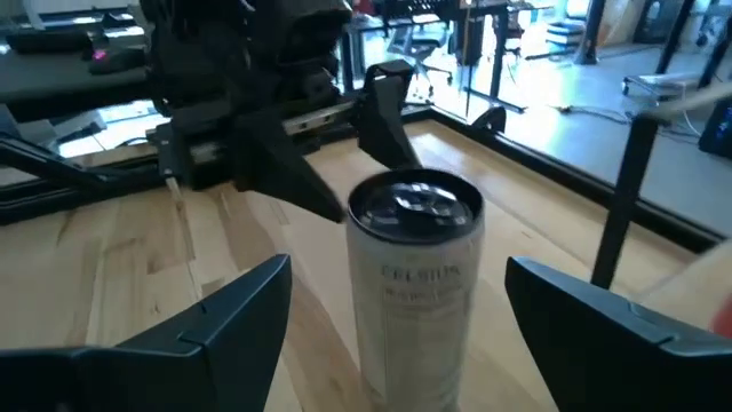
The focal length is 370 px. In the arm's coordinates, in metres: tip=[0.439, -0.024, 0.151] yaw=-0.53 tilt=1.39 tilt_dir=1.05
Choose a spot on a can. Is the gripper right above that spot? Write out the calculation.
Can: pixel (415, 223)
Going straight down, the gripper lands: below the image
Gap right in the image: about 0.006 m
Gap up in the image: about 0.033 m
Image right, in the arm's axes = (cos(yaw), sin(yaw)) = (cos(-0.53), sin(-0.53)) = (0.863, -0.506)
Image up, in the arm's axes = (-sin(yaw), cos(yaw)) = (0.506, 0.863)
Move = gap right * image right + gap up * image up = 0.006 * (0.863, -0.506) + 0.033 * (0.506, 0.863) = (0.022, 0.025) m
New position = tip + move = (0.439, -0.024) + (0.022, 0.025) = (0.461, 0.001) m
Length of the move = sqrt(0.022^2 + 0.025^2) = 0.033 m
Lined up (within 0.02 m)? 0.033 >= 0.02, so no
